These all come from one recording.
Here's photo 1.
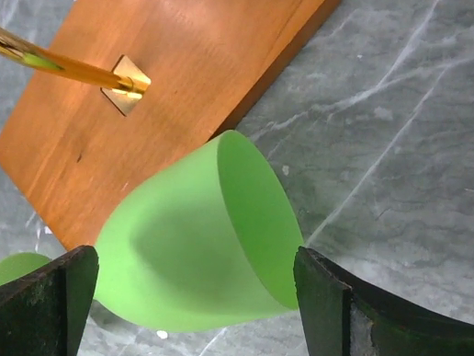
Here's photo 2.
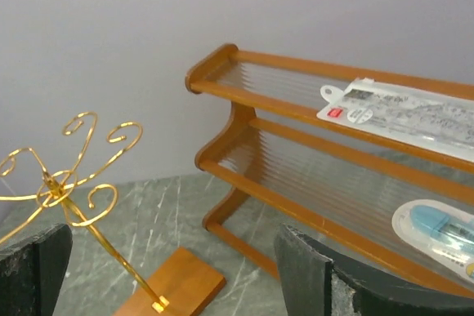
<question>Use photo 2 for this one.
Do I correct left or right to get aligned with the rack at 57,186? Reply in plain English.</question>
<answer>Looks like left.</answer>
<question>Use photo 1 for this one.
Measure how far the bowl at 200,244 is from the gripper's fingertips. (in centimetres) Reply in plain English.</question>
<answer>About 0.7 centimeters from the bowl at 200,244.</answer>
